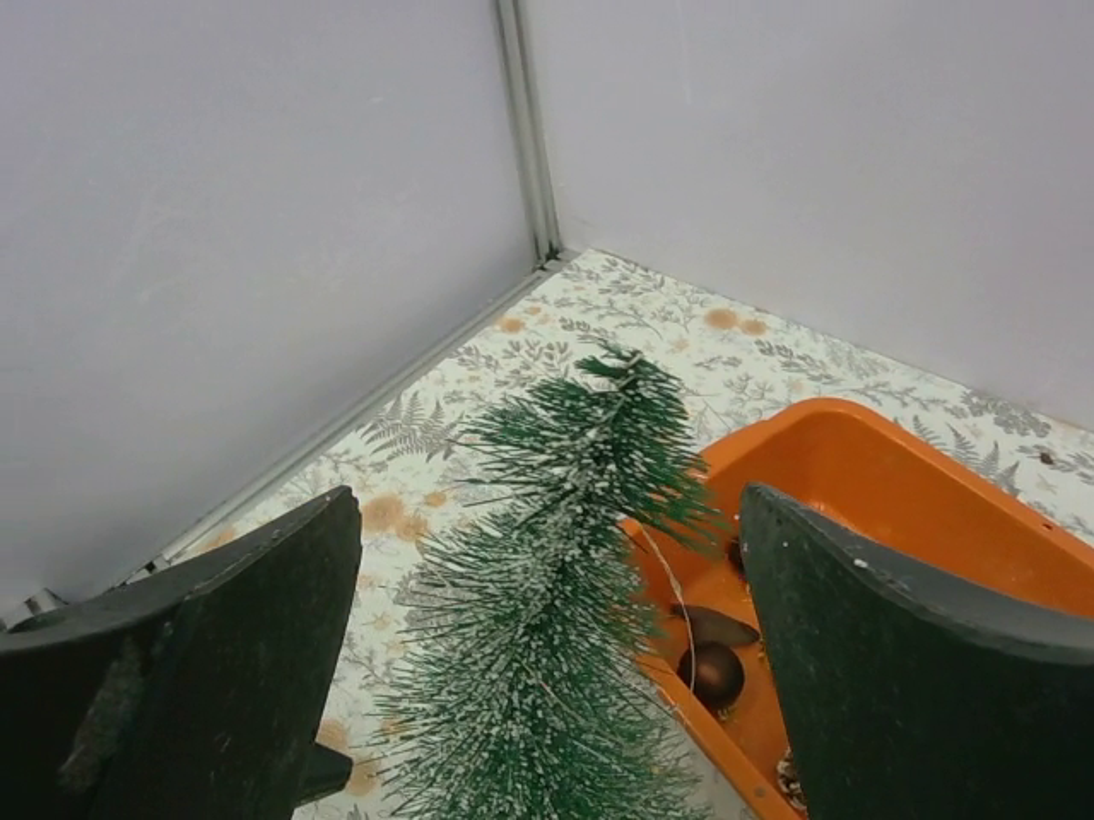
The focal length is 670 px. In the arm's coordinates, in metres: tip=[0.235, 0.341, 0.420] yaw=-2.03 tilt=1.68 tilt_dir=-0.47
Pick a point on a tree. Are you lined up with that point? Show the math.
Tree: at (522, 704)
Where the gripper would land if it went straight down: (577, 622)
Offset right in the picture ≈ -0.019 m
Offset up in the picture ≈ -0.011 m
Picture right, in the arm's axes = (cos(yaw), sin(yaw)) = (cos(-2.03), sin(-2.03)) = (-0.443, -0.896)
Picture up, in the arm's axes = (-sin(yaw), cos(yaw)) = (0.896, -0.443)
Move = offset right × picture right + offset up × picture up = -0.019 × (-0.443, -0.896) + (-0.011) × (0.896, -0.443) = (-0.001, 0.022) m
Target = tip + move = (0.235, 0.341) + (-0.001, 0.022) = (0.234, 0.363) m
Length of the move = √((-0.001)² + 0.022²) = 0.022 m
Lined up (within 0.02 m)? 0.022 ≥ 0.02, so no
